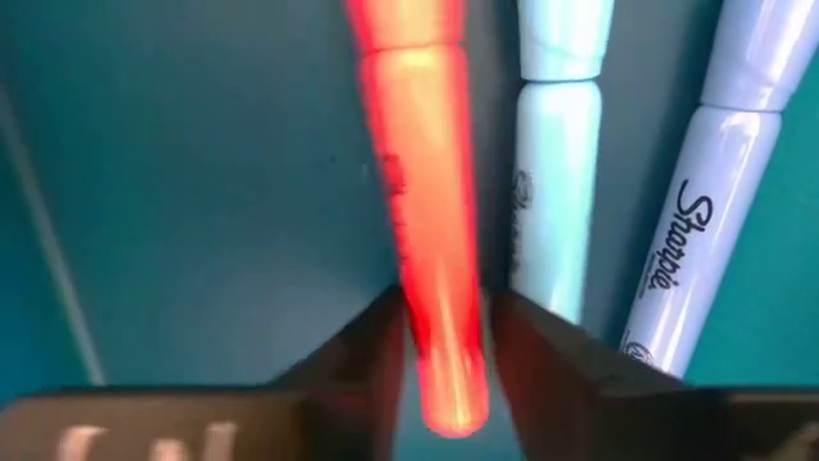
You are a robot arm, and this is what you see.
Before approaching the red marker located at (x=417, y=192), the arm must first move 0.9 cm left and 3.5 cm up.
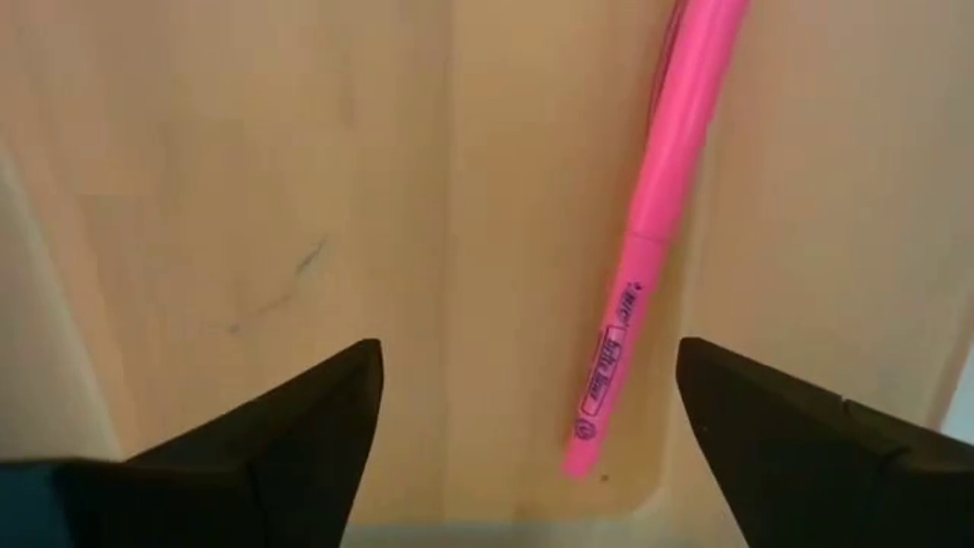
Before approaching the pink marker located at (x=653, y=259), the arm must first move 2.6 cm right and 2.2 cm up.
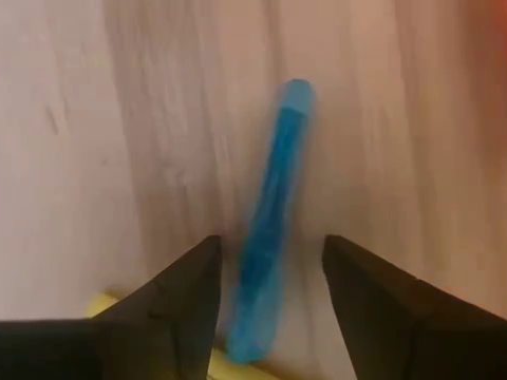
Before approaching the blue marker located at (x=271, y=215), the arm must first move 0.2 cm left and 1.1 cm up.
